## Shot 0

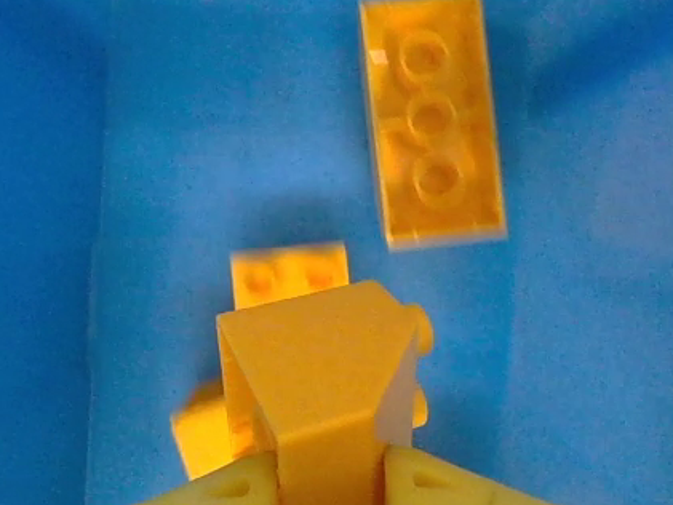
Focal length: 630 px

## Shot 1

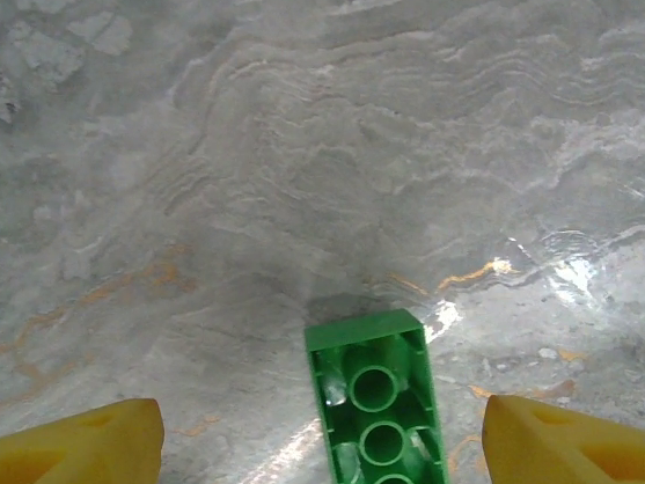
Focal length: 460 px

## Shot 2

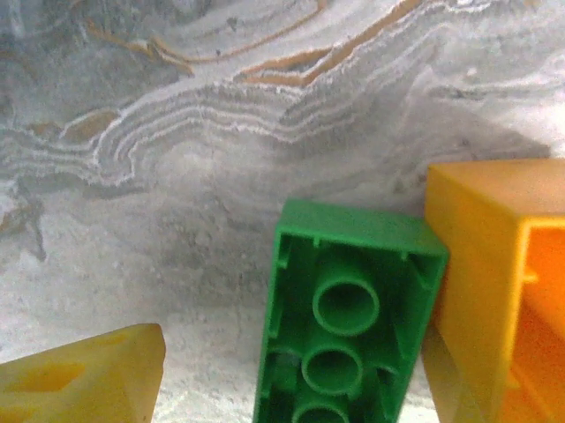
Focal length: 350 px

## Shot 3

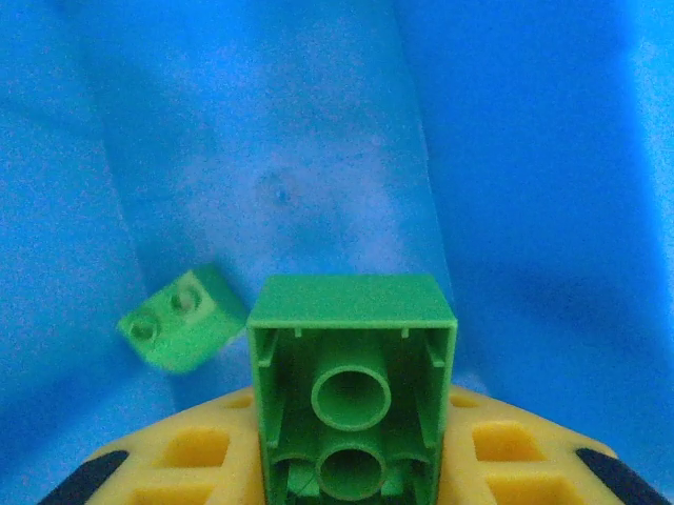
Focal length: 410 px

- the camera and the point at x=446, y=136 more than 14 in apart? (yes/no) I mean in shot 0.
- No.
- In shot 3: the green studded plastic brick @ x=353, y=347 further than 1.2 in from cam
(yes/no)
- Yes.
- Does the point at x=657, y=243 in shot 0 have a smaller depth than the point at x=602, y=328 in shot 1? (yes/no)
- Yes.
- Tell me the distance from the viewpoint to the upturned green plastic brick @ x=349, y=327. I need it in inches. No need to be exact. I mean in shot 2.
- Roughly 3 in.
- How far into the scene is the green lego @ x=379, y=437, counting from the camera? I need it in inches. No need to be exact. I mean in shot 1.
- Roughly 5 in.
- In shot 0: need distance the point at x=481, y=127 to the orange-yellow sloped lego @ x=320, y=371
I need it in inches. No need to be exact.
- Roughly 4 in.
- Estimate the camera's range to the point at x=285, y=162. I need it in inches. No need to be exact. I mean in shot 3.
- Roughly 7 in.
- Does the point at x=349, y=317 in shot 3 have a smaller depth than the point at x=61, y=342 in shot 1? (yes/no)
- Yes.
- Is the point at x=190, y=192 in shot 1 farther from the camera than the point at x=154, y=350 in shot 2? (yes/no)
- Yes.
